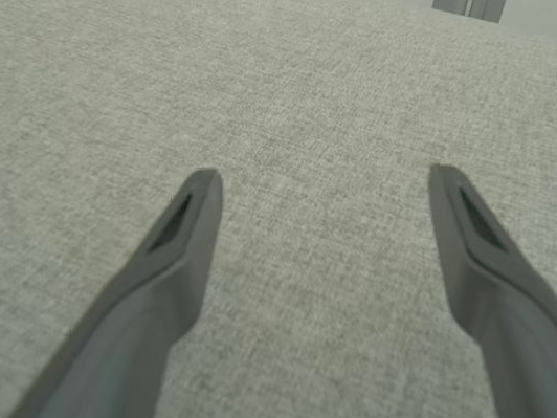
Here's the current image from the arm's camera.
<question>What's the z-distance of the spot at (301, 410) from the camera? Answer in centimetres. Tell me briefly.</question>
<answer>From the lens, the spot at (301, 410) is about 9.9 centimetres away.</answer>
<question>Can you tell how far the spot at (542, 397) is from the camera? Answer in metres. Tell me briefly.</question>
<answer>From the lens, the spot at (542, 397) is about 0.064 metres away.</answer>
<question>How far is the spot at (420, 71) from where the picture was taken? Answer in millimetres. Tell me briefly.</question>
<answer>The distance between the lens and the spot at (420, 71) is 191 millimetres.</answer>
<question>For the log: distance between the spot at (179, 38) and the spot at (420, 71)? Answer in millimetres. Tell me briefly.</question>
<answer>The spot at (420, 71) lies at a distance from the spot at (179, 38) of about 95 millimetres.</answer>
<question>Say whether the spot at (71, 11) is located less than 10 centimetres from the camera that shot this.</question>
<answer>no</answer>
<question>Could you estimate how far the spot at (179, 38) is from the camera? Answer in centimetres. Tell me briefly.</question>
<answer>From where the picture was taken, the spot at (179, 38) is about 20.0 centimetres away.</answer>
